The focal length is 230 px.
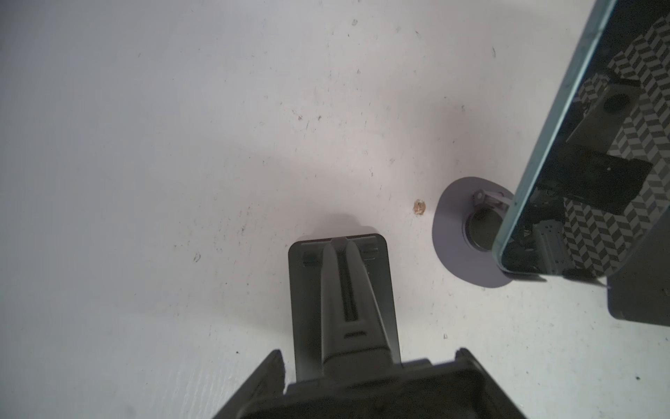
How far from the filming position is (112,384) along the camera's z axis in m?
0.143

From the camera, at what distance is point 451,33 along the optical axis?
0.221m

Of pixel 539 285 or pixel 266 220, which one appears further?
pixel 539 285

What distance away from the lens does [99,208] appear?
0.156 m

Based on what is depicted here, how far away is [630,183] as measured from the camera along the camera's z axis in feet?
0.365

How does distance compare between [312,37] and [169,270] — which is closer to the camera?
[169,270]

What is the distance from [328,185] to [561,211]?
141 mm

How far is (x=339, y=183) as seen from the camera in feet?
0.599

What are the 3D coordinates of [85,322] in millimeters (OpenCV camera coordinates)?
(-170, 55, 146)

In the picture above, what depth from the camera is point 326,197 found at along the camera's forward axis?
17.9 cm

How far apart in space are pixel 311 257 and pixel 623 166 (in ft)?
0.555

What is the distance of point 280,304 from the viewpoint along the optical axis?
162mm

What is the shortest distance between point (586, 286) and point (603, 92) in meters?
0.174

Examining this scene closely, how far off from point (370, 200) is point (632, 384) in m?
0.263

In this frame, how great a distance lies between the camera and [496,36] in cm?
22.9

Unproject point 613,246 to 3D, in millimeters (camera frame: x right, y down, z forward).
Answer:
(132, 9, 121)
